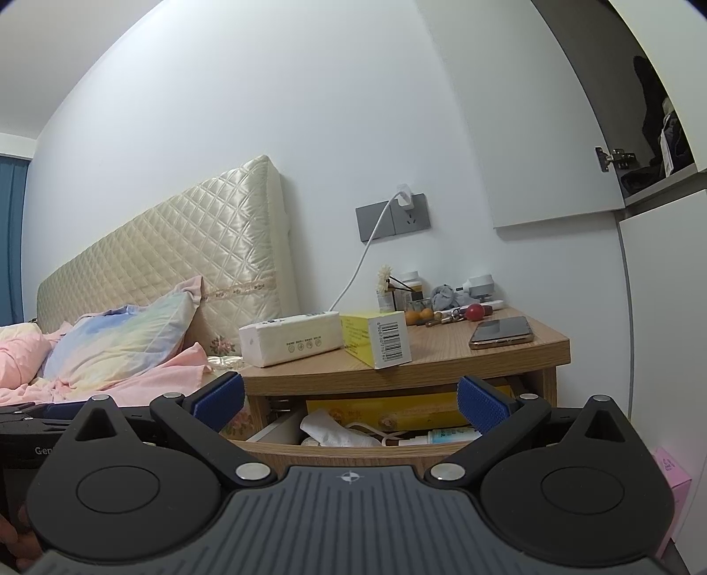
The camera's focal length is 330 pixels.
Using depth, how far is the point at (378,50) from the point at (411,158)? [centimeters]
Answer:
Just about 36.0 cm.
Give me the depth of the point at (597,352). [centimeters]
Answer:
Roughly 60.9 cm.
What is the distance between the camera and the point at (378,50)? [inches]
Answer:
The point at (378,50) sits about 28.8 in away.
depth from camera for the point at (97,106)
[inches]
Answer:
The camera is 46.5 in from the point at (97,106).
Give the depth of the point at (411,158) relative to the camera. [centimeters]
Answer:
Somewhere near 73.3 cm.
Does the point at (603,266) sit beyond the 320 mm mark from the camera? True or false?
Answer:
true
